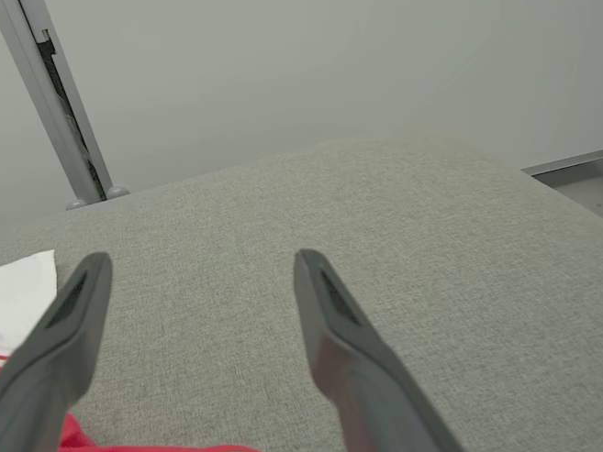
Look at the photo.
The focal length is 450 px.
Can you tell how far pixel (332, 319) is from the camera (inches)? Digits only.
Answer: 3.4
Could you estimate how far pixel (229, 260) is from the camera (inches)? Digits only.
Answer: 12.6
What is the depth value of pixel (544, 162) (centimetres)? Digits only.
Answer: 96.2
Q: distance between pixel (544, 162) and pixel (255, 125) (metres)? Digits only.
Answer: 0.567
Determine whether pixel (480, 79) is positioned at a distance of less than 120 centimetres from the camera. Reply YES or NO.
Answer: YES.
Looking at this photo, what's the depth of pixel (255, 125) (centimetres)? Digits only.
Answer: 74.4
